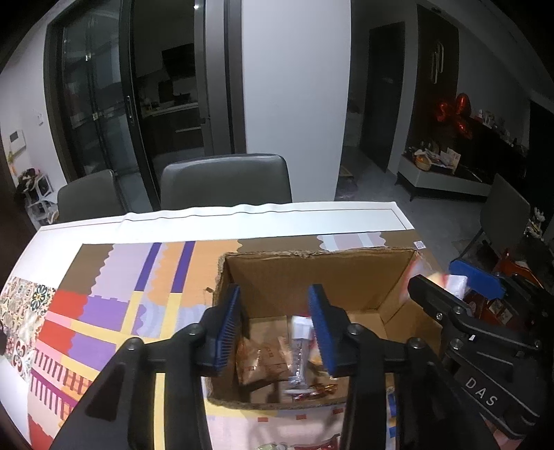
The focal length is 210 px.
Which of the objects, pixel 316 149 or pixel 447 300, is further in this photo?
pixel 316 149

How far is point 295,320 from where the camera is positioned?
29.5 centimetres

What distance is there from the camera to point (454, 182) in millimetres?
1745

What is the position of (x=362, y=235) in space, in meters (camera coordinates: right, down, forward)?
(0.205, 0.000, 0.466)

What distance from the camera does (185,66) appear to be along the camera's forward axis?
2271 millimetres

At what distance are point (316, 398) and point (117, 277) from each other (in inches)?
17.25

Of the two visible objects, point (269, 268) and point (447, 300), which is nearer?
point (447, 300)

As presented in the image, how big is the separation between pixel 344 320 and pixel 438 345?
0.183 metres

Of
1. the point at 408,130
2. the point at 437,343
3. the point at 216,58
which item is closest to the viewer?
the point at 437,343

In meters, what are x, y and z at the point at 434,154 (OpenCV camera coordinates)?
(1.707, -0.867, 1.686)

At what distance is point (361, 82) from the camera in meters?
2.461

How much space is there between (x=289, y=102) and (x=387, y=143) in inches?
76.76

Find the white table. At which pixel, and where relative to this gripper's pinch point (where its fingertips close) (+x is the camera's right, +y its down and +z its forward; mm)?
(242, 222), offset (-77, -66, 372)

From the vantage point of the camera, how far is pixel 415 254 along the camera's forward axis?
216 millimetres

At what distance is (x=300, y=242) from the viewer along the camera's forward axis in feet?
1.470

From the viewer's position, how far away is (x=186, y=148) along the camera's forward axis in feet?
9.419

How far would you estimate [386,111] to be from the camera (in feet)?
7.105

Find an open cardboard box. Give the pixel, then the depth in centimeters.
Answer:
(311,277), 23.8 centimeters

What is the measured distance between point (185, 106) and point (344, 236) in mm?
3082
